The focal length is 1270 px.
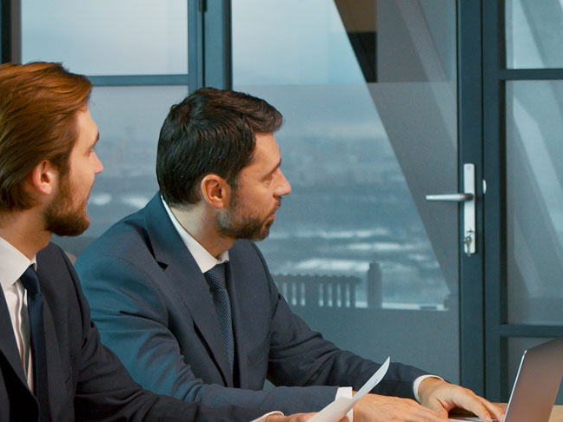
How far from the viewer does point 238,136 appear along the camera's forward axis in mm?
2205

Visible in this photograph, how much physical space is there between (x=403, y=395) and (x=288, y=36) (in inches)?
78.8

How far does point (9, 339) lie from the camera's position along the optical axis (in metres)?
1.59

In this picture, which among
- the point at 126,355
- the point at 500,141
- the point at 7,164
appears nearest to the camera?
the point at 7,164

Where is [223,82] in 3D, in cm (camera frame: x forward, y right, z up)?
(392, -18, 40)

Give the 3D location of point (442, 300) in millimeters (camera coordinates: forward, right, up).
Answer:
(3827, 490, -273)

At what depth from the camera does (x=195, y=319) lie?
2120 millimetres

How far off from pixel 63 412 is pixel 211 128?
0.66 meters

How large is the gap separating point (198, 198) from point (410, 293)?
176cm

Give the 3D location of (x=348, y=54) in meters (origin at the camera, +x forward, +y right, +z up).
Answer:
(3.87, 0.21, 0.48)

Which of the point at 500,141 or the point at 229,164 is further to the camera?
the point at 500,141

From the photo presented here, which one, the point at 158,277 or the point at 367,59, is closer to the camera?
the point at 158,277

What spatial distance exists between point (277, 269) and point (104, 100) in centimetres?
77

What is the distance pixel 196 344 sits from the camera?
2100 millimetres

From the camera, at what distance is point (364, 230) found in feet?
12.7

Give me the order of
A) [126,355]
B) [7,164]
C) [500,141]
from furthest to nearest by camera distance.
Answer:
[500,141] > [126,355] > [7,164]

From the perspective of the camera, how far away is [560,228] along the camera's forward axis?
3.73 m

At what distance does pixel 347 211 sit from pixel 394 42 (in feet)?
1.76

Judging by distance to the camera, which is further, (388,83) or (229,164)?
(388,83)

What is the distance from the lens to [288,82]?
3918 millimetres

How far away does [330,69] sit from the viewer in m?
3.88

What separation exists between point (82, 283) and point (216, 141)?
340 millimetres

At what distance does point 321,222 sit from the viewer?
3.92 m
